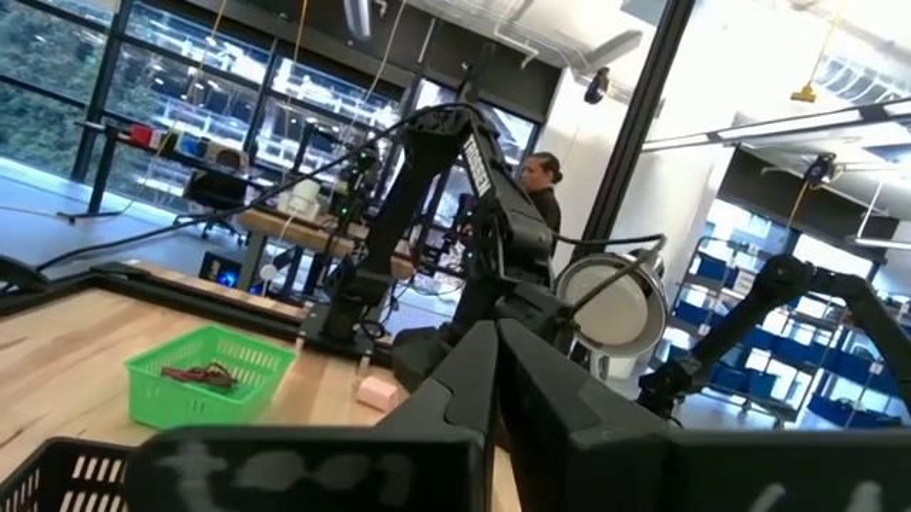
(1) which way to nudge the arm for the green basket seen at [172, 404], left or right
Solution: left
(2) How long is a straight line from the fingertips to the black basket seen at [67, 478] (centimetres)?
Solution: 34.7
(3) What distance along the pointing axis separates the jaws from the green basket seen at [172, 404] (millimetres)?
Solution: 253
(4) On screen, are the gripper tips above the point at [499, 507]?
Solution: yes
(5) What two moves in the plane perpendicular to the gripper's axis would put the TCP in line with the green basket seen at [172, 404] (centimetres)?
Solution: left by 27.4, down by 21.3
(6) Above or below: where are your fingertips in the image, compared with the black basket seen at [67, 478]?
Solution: above
